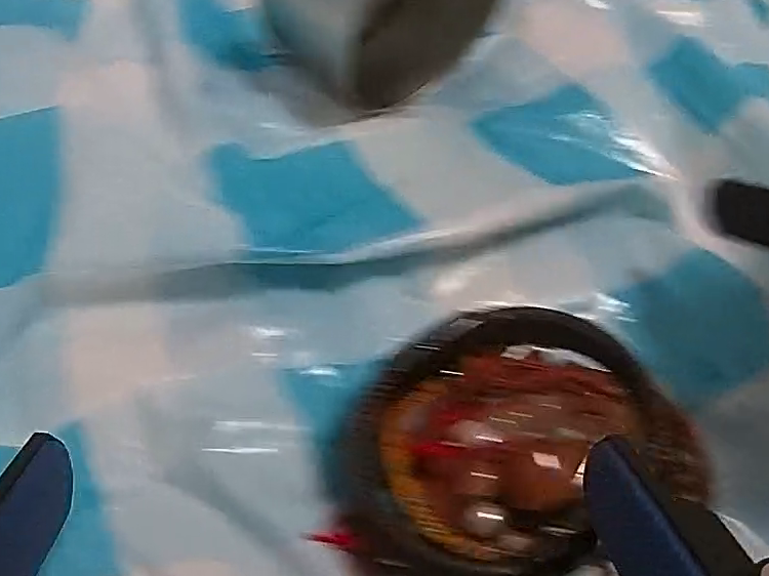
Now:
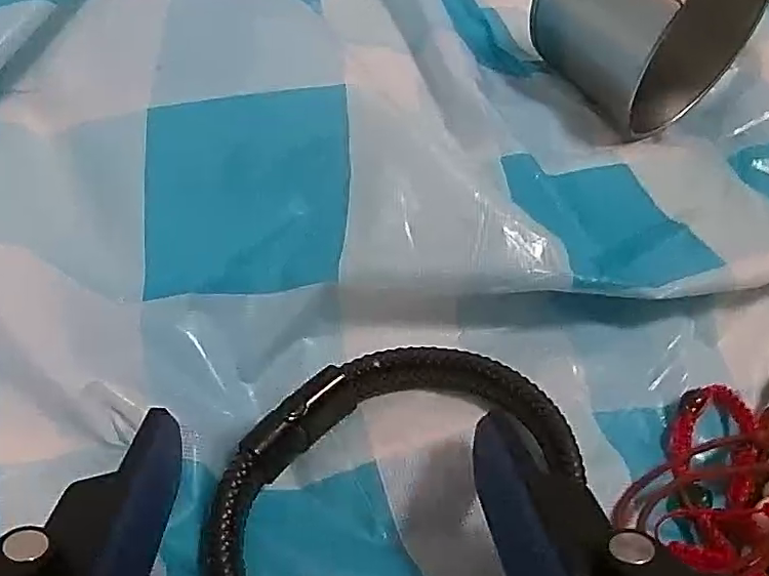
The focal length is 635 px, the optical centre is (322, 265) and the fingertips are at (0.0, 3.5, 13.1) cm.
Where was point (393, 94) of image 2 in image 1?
[118, 105]
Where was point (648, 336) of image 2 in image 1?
[348, 297]
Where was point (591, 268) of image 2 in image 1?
[275, 241]
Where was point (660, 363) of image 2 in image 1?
[359, 321]
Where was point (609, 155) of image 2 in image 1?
[331, 133]
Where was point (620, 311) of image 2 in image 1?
[322, 275]
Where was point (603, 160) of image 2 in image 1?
[322, 139]
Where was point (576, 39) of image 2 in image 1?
[301, 29]
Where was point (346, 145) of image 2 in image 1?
[58, 157]
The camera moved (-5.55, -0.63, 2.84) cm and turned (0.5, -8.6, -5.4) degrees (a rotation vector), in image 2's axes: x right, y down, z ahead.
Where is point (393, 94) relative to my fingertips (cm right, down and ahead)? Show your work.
Same point in image 1: (118, 105)
Lens distortion: too large to triangulate
Estimated depth ≈ 17.3 cm
Right of the camera ≈ 2.0 cm
Down from the camera ≈ -4.8 cm
Offset = (right, down, depth) - fingertips = (2.0, -4.8, 17.3) - (0.0, 3.5, 13.1) = (2.0, -8.3, 4.2) cm
Would the fingertips close on that exact spot? no
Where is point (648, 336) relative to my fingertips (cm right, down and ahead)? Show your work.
Same point in image 1: (348, 297)
Lens distortion: too large to triangulate
Estimated depth ≈ 16.0 cm
Right of the camera ≈ 9.1 cm
Down from the camera ≈ 2.0 cm
Offset = (right, down, depth) - fingertips = (9.1, 2.0, 16.0) - (0.0, 3.5, 13.1) = (9.1, -1.5, 2.9) cm
Would the fingertips close on that exact spot? no
